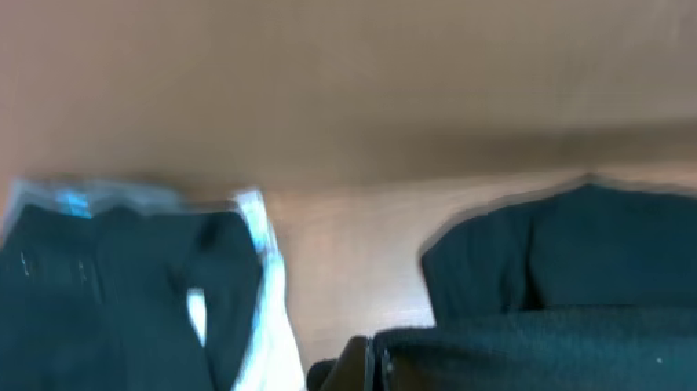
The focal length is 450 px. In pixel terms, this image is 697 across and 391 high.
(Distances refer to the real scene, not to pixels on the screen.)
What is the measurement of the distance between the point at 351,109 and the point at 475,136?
13.6 centimetres

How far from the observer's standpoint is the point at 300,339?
465 mm

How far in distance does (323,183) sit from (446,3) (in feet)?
0.93

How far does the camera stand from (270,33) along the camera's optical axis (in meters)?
0.29

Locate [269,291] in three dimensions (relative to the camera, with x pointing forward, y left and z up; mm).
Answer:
(432, 75, -92)

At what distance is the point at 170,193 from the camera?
0.48 m

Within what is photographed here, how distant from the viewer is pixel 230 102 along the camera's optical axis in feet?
1.19

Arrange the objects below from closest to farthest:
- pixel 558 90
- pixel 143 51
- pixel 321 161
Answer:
pixel 143 51 < pixel 558 90 < pixel 321 161

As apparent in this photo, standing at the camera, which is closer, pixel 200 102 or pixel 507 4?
pixel 507 4

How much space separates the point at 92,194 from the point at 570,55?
1.449 feet

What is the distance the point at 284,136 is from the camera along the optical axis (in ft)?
1.37

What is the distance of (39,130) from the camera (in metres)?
0.39

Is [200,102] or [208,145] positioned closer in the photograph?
[200,102]

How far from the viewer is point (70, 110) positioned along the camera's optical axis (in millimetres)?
361

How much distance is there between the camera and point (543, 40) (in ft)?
1.02

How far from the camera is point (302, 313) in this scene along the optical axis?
0.48 metres

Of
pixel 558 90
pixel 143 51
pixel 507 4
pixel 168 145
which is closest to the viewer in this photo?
pixel 507 4

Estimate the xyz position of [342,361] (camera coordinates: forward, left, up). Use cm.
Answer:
(7.9, 0.1, -3.0)

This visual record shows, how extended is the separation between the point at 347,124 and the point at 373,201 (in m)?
0.15

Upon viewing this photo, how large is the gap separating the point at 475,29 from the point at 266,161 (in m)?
0.25

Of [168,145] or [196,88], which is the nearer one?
[196,88]

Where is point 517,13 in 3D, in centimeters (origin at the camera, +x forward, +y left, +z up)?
(28.7, -11.1, 12.0)

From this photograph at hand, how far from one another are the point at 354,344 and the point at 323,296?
1.332 ft
